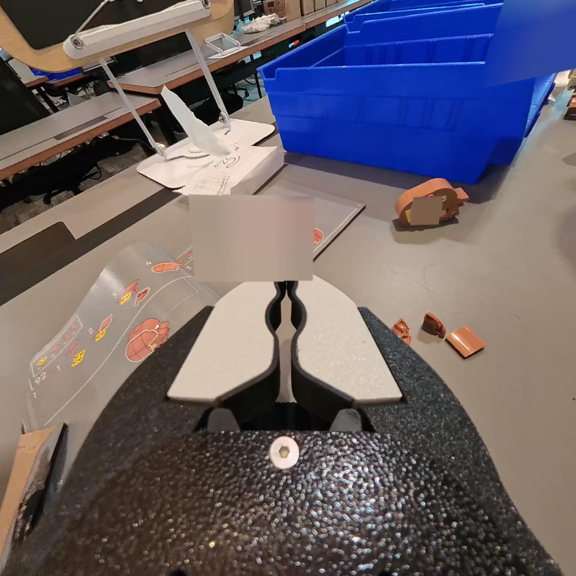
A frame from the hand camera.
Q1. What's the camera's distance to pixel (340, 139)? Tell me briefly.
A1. Somewhere near 30.6 centimetres.

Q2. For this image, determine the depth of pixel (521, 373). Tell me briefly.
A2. 14.6 centimetres or so.

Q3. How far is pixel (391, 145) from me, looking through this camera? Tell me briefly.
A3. Pixel (391, 145) sits about 27.3 centimetres away.

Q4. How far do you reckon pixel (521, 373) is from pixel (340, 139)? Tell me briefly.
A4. I get 29.7 centimetres.

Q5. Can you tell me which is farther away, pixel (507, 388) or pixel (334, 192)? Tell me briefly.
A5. Pixel (334, 192) is the more distant one.

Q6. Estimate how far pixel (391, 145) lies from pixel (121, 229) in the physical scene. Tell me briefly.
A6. Just about 35.5 centimetres.

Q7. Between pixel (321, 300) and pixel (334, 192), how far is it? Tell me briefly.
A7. Around 23.3 centimetres.

